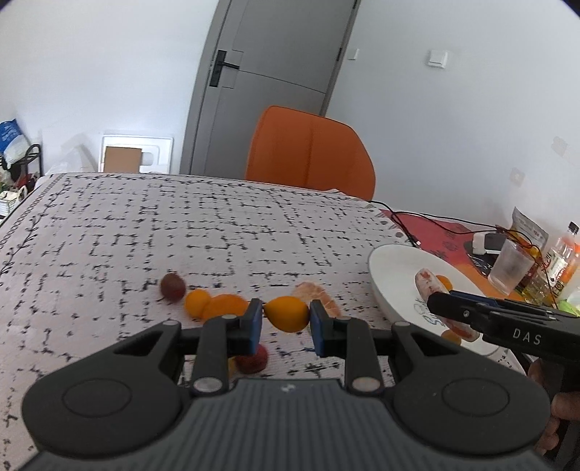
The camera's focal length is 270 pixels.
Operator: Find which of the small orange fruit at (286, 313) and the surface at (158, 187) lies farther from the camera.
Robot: the surface at (158, 187)
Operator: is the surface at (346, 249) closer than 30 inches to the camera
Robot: yes
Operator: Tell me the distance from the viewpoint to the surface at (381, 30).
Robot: 113.2 centimeters
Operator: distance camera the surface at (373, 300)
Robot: 30.3 centimeters
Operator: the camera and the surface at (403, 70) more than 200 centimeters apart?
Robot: no
